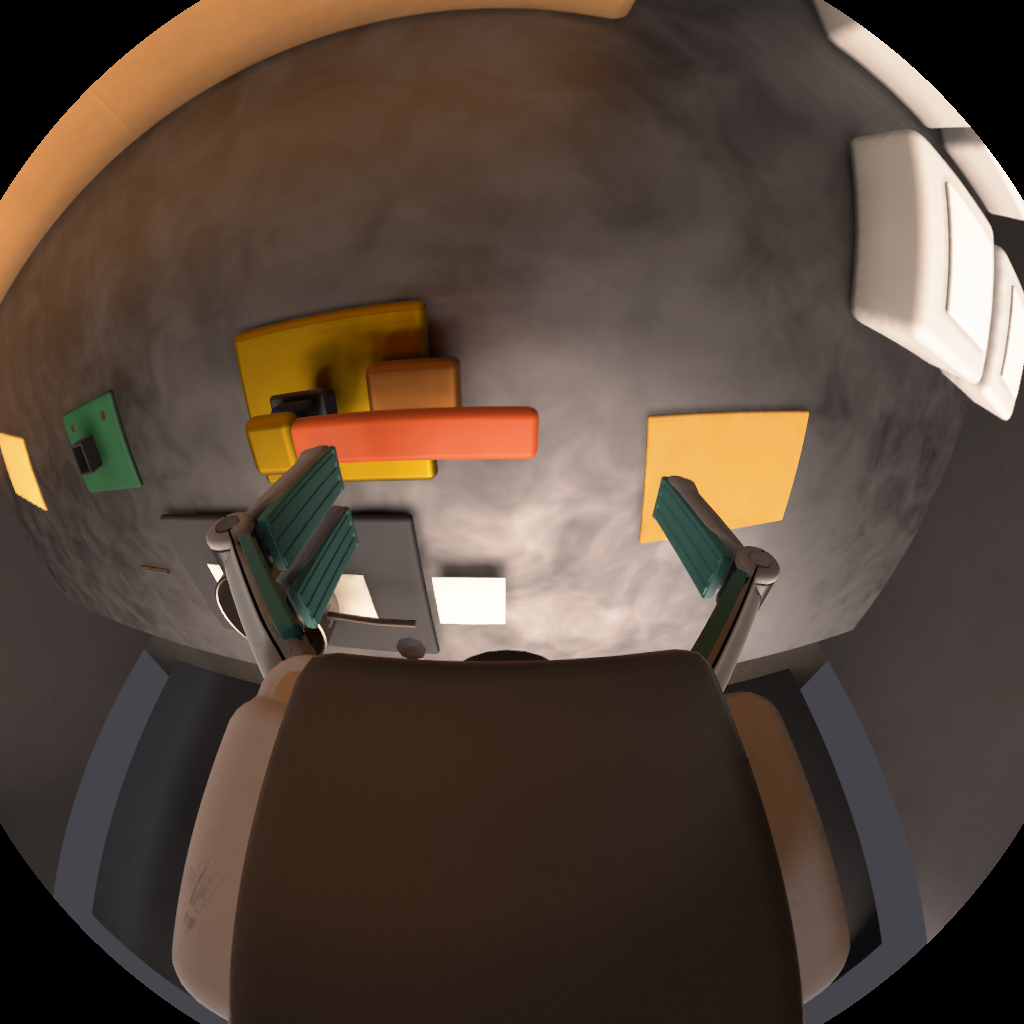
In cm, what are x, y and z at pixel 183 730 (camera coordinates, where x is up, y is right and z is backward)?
(-150.2, -225.8, -140.8)

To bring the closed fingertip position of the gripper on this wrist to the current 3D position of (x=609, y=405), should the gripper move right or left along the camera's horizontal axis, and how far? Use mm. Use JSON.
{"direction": "right", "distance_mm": 62}

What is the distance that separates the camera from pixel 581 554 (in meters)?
0.267

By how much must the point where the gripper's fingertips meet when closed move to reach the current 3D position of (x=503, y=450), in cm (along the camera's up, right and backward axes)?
(1.8, 0.0, -1.1)

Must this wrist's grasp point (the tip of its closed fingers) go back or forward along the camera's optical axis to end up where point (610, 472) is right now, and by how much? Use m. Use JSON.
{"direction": "forward", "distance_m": 0.096}

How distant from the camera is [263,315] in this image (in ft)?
0.525

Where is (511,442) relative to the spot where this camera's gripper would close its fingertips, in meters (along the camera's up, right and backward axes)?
(0.021, 0.003, -0.009)

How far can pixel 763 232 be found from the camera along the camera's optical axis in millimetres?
135

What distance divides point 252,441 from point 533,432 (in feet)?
0.415

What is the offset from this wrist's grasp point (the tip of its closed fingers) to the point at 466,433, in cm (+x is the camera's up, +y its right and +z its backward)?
(2.5, -1.4, -0.6)

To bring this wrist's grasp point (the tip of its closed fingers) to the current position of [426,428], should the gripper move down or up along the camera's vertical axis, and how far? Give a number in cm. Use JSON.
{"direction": "up", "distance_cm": 2.7}

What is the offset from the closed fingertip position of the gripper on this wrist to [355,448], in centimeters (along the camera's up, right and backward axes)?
(2.0, -6.2, -0.8)

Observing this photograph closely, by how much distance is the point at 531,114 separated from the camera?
106 millimetres

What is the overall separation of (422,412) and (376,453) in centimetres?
2.7

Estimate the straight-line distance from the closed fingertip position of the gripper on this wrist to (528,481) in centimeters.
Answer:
10.1

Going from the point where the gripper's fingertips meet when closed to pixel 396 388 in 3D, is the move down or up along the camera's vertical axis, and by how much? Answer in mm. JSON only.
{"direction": "up", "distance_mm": 55}

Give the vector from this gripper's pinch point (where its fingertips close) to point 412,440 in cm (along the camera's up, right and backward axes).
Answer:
(2.3, -3.6, -0.7)

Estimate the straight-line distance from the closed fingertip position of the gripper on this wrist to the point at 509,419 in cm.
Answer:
3.0

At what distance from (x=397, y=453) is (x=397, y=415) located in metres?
0.016

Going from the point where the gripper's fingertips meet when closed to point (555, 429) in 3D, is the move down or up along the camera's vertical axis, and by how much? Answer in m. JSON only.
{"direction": "up", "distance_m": 0.043}
